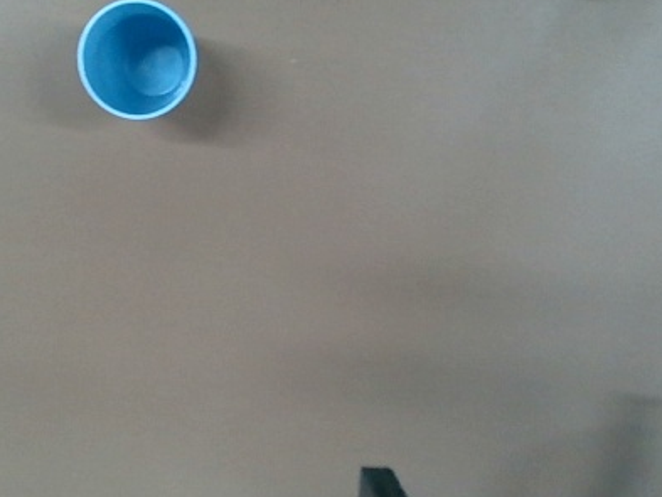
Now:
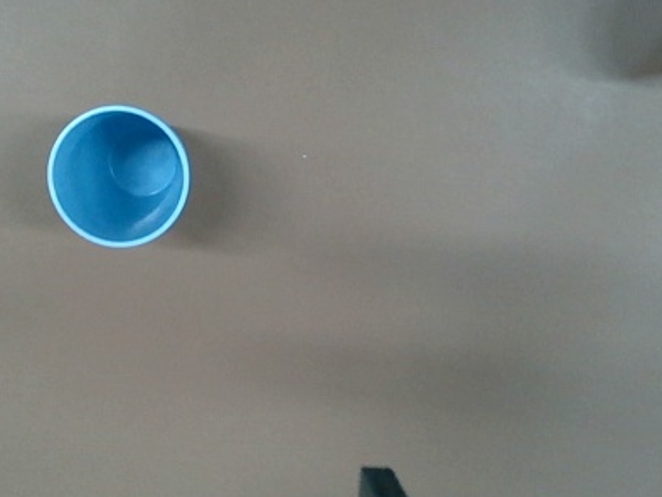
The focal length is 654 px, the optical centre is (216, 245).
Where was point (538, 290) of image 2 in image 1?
[496, 179]
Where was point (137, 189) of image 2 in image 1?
[148, 90]
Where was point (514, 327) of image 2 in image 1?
[476, 213]
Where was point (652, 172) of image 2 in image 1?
[594, 74]
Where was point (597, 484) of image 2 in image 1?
[549, 354]
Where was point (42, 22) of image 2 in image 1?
out of view
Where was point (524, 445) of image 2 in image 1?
[486, 319]
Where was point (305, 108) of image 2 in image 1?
[294, 18]
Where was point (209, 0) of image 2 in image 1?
out of view
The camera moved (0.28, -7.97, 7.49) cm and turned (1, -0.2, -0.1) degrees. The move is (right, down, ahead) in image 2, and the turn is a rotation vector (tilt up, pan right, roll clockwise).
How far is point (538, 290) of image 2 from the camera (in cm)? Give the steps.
In image 1: (496, 179)
Lens distortion: small
Without the rotation = (496, 179) rotated by (-1, 0.2, 0.1) degrees = (498, 191)
Parallax in y = 191 − 290 = -99 px
Pixels from centre = 191 − 245 = -54 px
Depth = (focal length × move down − pixels from centre × move ahead) ÷ parallax = (654 × (-7.97) − (-54) × 7.49) ÷ (-99) = (-5212.38 − (-404.46)) ÷ (-99) = -4807.92 ÷ (-99) = 48.6 cm
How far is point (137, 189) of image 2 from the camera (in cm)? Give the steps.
In image 1: (148, 90)
Lens distortion: small
Without the rotation = (148, 90) rotated by (-1, 0.2, 0.1) degrees = (151, 102)
Parallax in y = 102 − 189 = -87 px
Pixels from centre = 102 − 245 = -143 px
Depth = (focal length × move down − pixels from centre × move ahead) ÷ parallax = (654 × (-7.97) − (-143) × 7.49) ÷ (-87) = (-5212.38 − (-1071.07)) ÷ (-87) = -4141.31 ÷ (-87) = 47.6 cm
